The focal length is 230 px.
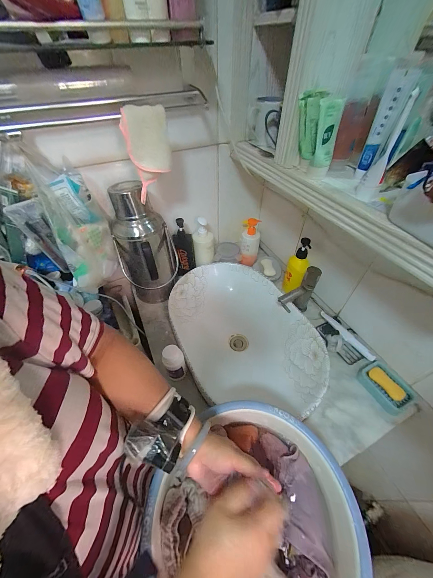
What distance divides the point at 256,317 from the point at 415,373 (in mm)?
462

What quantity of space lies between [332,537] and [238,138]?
936mm

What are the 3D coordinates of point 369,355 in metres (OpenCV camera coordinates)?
(0.450, 0.193, 0.660)

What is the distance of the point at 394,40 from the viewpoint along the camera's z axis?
430mm

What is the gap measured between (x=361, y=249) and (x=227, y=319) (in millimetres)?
485

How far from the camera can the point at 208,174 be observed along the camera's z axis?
738 millimetres

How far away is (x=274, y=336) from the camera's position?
0.776m

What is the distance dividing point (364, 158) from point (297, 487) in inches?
25.80

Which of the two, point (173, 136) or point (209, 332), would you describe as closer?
point (173, 136)

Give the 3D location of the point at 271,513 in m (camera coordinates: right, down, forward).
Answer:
(0.069, 0.282, 0.283)

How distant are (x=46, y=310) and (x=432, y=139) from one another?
60.5 cm

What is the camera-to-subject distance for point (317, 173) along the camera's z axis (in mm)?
485

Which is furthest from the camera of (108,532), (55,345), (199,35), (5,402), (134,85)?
(134,85)

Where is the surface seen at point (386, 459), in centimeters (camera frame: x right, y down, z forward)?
(52.5, 52.7, 69.8)

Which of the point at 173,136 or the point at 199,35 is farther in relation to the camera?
the point at 173,136

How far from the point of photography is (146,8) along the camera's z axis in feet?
1.344

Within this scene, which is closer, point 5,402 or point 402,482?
point 5,402

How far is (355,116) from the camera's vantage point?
1.507 feet

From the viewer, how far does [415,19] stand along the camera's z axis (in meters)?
0.431

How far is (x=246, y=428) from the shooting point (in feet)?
1.600

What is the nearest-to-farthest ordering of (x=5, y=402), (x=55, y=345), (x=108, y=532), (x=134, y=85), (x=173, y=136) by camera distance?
(x=5, y=402) → (x=55, y=345) → (x=108, y=532) → (x=134, y=85) → (x=173, y=136)

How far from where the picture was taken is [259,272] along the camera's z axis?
2.863 feet

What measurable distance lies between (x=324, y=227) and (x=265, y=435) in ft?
1.877
